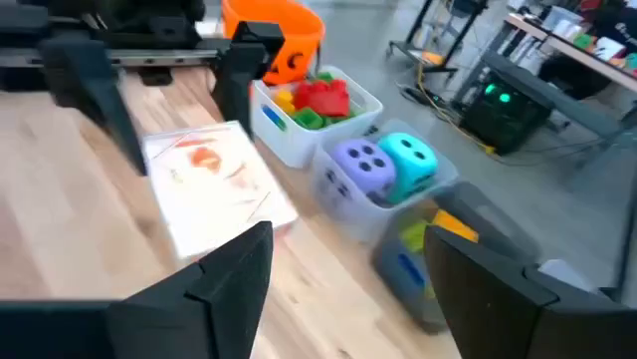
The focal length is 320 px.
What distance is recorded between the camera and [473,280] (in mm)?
77

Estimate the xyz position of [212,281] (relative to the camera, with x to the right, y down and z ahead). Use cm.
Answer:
(-2.2, 2.0, 6.5)

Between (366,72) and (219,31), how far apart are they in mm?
2520

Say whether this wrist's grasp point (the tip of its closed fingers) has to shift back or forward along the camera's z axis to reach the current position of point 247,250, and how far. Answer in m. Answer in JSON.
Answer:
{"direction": "back", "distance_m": 0.027}

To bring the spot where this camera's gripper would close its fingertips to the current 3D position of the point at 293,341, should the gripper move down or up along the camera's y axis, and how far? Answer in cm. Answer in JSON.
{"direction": "down", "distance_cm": 14.3}

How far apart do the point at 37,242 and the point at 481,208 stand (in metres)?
0.54

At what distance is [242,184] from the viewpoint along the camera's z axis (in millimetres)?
191

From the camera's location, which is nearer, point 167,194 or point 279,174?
point 167,194

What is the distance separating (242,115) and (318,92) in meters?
0.32

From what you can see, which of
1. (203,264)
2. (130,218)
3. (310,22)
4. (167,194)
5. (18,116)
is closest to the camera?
(203,264)

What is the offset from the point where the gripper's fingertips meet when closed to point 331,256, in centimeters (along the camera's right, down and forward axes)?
(0.5, 7.7, 30.0)

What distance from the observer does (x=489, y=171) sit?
247.4 cm

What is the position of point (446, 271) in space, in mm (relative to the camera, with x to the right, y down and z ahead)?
(35, 25, 90)

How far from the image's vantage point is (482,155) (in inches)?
102.98

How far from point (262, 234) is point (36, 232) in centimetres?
34.4

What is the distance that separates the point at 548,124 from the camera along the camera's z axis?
10.821ft

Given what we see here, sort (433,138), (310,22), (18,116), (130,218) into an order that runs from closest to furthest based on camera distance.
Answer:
(130,218) < (18,116) < (310,22) < (433,138)

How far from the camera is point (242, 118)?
0.23m

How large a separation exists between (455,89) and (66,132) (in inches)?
139.61

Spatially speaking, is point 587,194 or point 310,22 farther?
point 587,194

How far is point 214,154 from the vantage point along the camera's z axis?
0.660 feet

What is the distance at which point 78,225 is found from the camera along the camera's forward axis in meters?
0.33

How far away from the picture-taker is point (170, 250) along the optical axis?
34.6 cm

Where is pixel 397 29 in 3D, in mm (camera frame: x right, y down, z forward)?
(1014, -1958, 4174)

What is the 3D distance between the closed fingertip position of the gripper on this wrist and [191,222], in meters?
0.10

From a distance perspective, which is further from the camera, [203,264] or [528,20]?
[528,20]

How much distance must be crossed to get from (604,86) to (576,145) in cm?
90.9
